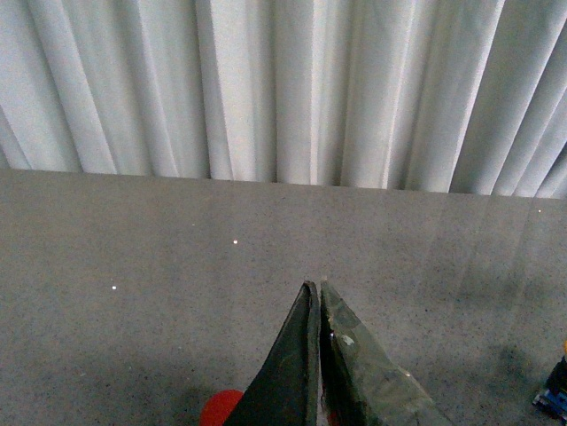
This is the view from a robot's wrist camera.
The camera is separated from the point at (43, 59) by 61.9 centimetres.
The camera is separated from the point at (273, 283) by 45.2 centimetres.
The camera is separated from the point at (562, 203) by 62.6 centimetres.
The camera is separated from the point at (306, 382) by 6.2 centimetres.
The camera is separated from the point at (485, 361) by 35.3 centimetres.
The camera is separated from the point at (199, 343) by 37.2 centimetres.
